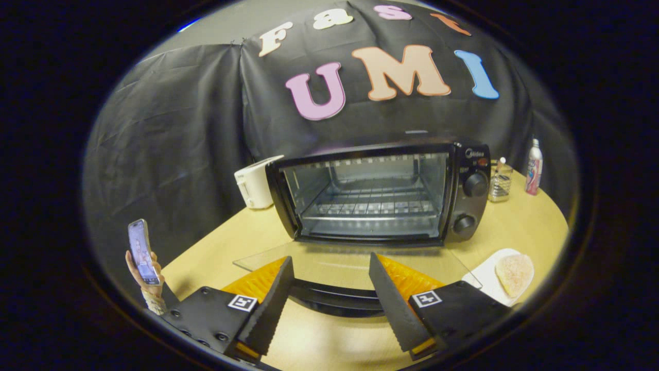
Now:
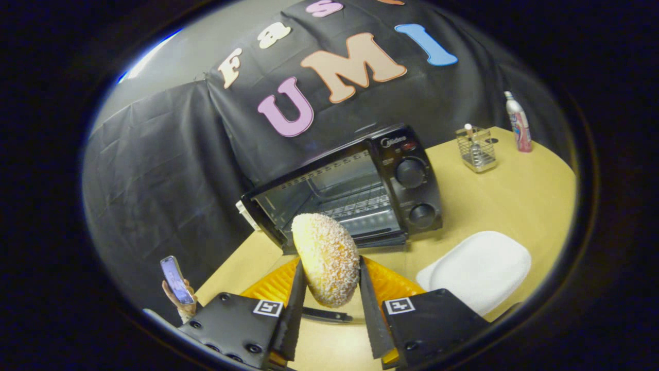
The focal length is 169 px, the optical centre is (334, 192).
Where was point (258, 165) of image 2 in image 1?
[265, 139]
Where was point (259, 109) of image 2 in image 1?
[287, 84]
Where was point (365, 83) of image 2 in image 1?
[408, 91]
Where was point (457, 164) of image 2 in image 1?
hidden
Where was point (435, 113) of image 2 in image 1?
[461, 137]
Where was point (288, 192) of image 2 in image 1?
[313, 174]
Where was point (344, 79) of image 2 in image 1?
[389, 80]
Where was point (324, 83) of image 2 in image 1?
[368, 78]
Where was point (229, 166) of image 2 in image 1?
[233, 134]
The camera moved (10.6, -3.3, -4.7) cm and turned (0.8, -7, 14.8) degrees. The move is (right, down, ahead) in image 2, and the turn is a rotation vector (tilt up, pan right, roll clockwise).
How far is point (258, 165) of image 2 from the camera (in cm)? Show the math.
Same point in image 1: (265, 139)
Lens distortion: too large to triangulate
Depth ≈ 94.7 cm
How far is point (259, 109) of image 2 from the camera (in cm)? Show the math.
Same point in image 1: (287, 84)
Lens distortion: too large to triangulate
Depth ≈ 75.3 cm
